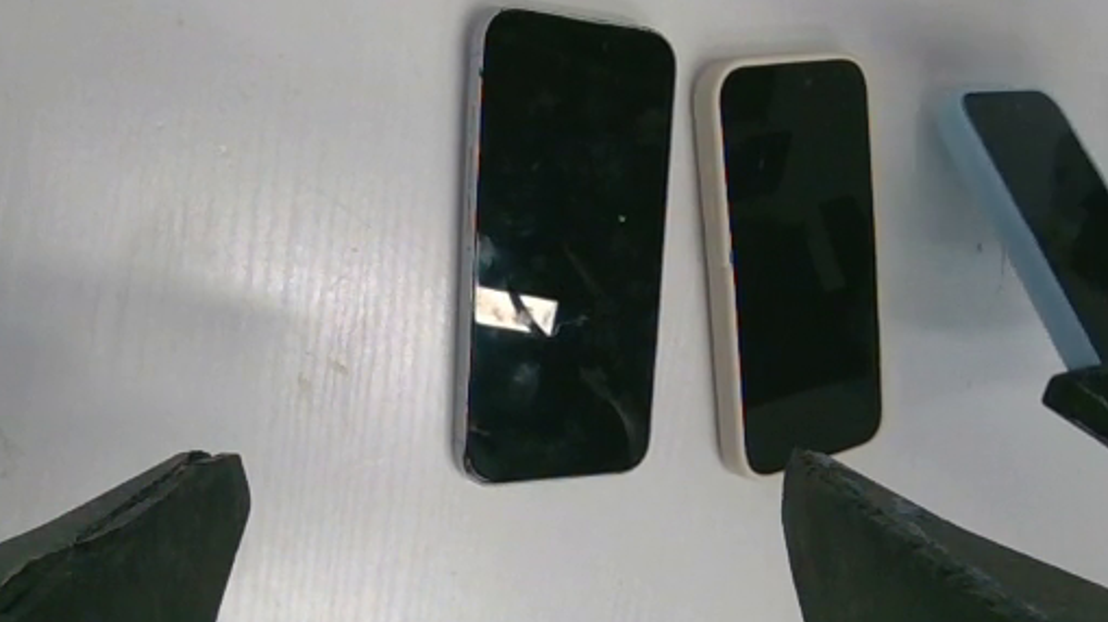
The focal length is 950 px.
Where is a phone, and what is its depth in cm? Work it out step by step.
Location: (575, 75)
Endpoints: (548, 477), (578, 21)
Span in the image = √((578 - 548)² + (477 - 21)²) = 457 px
Physical span ≈ 14.2 cm
Depth = focal length × physical span / span in the image = 950 × 14.2 / 457 = 29.5 cm
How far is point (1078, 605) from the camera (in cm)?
8.5
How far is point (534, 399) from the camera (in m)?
0.297
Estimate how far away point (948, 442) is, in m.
0.405
